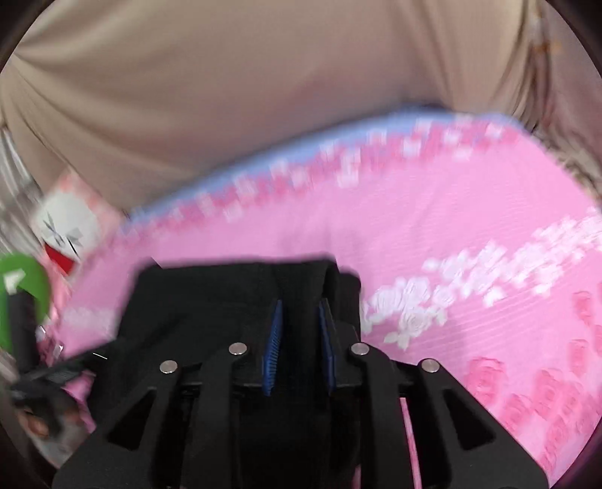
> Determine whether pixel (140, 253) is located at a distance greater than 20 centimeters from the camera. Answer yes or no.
Yes
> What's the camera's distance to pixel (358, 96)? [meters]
0.328 meters
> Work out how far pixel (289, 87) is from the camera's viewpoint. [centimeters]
30.8 centimeters
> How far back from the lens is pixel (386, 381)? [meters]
0.061 meters
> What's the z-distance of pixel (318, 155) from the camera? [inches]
16.5 inches
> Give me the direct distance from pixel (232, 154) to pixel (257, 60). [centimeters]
21.6 centimeters
